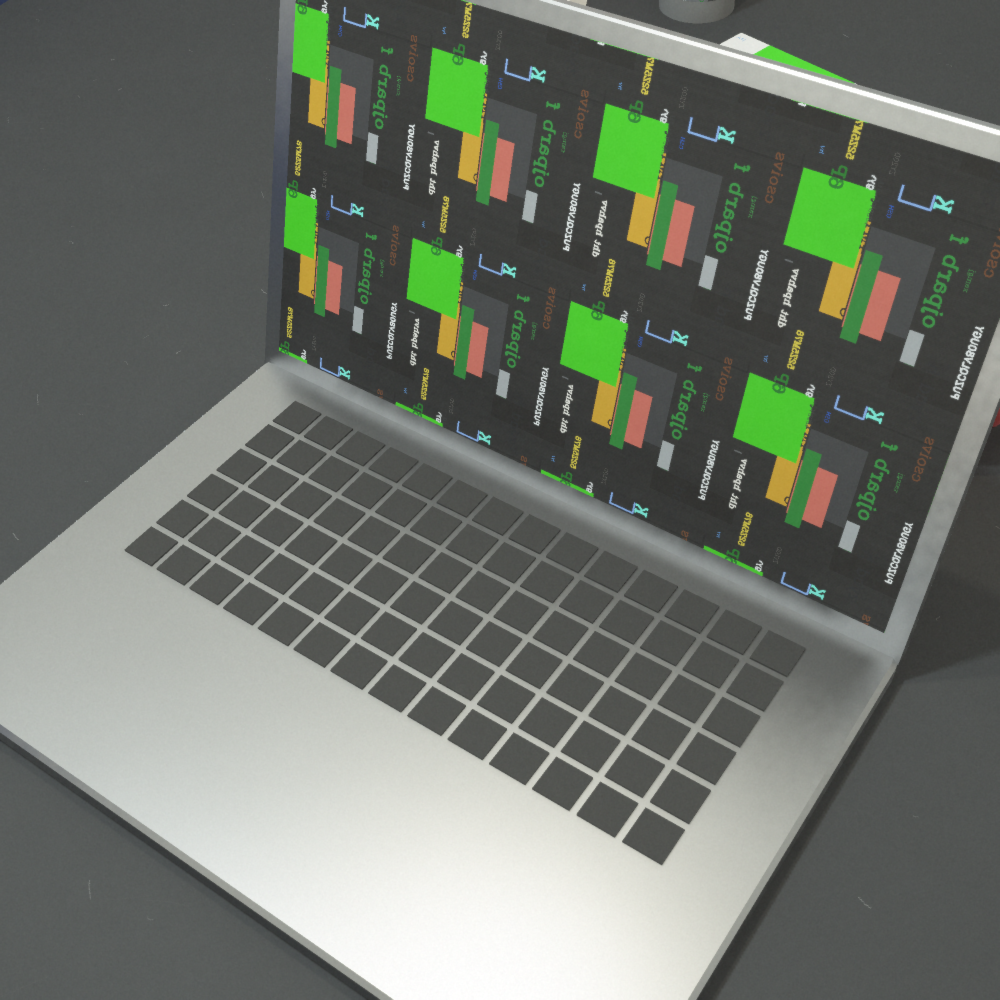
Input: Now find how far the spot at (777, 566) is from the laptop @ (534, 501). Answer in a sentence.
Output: The segment joining the laptop @ (534, 501) and the spot at (777, 566) has a length of 0.11 m.
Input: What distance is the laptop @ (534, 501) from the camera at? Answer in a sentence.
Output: The z-distance from the camera to the laptop @ (534, 501) is 0.58 m.
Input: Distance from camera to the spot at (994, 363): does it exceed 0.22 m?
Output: yes
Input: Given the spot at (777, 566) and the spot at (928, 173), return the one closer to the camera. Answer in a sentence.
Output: Comparing the spot at (777, 566) with the spot at (928, 173), the nearer to the camera is the spot at (928, 173).
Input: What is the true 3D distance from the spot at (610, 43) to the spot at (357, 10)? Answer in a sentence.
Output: The spot at (610, 43) and the spot at (357, 10) sit about 0.12 m from each other.
